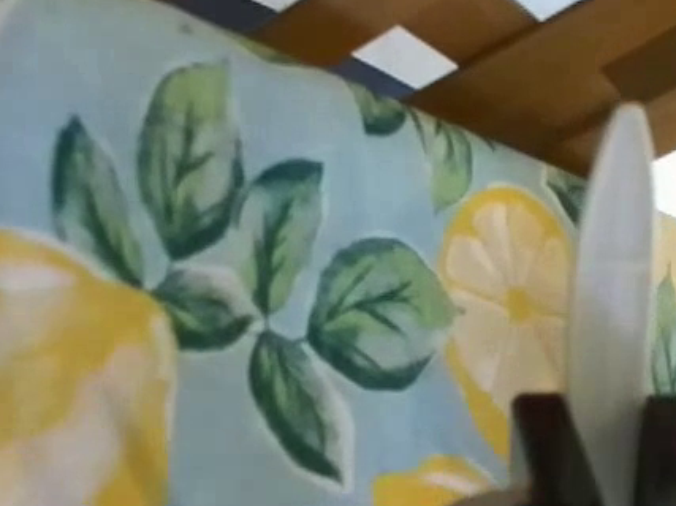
is the camera less than 200 millimeters away from the surface at (670, 0)
Return JSON. Answer: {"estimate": false}
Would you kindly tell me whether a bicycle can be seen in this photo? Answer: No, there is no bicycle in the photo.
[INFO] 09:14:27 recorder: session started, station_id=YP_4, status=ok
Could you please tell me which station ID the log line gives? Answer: YP_4
Need to know how much deeper the surface at (524, 285) is than the white knife at (616, 293). Give it in mm. Return JSON. Answer: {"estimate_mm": 138}
Does the gap between the lens and the surface at (216, 41) exceed 300 millimeters? Return JSON. Answer: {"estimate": false}
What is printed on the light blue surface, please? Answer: Yellow lemons and green leaves
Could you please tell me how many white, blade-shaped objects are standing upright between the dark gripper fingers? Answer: There is one white, blade-shaped object.
Say how far the white knife at (616, 293) is from the surface at (448, 378). Give it in mm. Return JSON. Answer: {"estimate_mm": 104}
